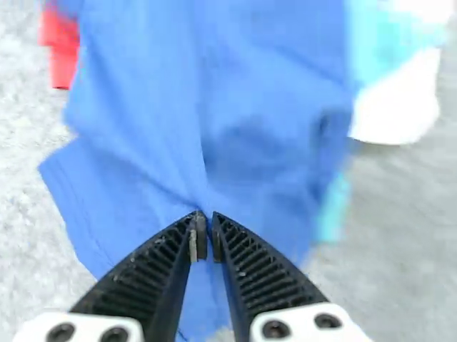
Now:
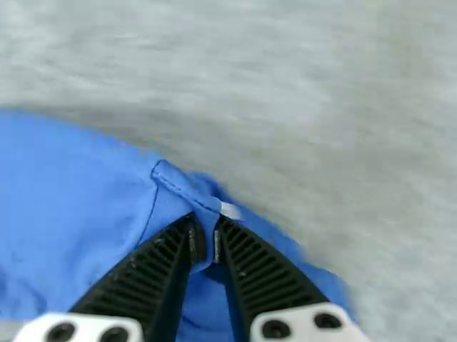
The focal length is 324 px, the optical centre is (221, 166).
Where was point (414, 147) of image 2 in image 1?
out of view
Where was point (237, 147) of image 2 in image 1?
out of view
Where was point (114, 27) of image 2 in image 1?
out of view
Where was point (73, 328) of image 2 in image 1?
on the gripper
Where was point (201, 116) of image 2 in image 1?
out of view
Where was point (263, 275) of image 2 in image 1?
on the gripper
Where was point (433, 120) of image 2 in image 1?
out of view
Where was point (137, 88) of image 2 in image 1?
out of view
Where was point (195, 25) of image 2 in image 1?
out of view
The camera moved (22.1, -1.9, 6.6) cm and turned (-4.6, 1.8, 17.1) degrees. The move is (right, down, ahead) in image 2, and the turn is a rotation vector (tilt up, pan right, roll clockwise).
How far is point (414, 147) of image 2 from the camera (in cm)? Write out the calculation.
In image 1: out of view, so can't triangulate
Depth by eye ≈ 17.8 cm
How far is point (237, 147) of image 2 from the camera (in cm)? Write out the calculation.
In image 1: out of view, so can't triangulate
Depth by eye ≈ 16.5 cm
